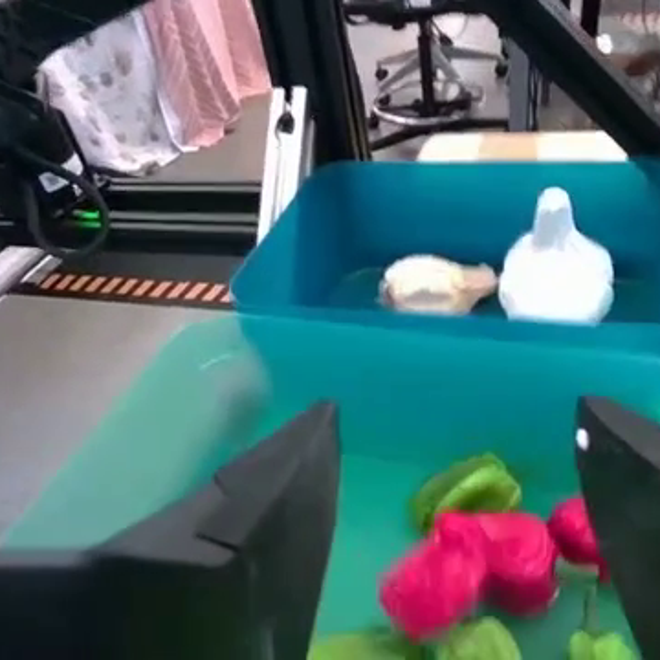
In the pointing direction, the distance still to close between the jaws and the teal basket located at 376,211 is 23 cm.
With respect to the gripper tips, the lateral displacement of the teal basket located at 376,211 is 2 cm to the left.
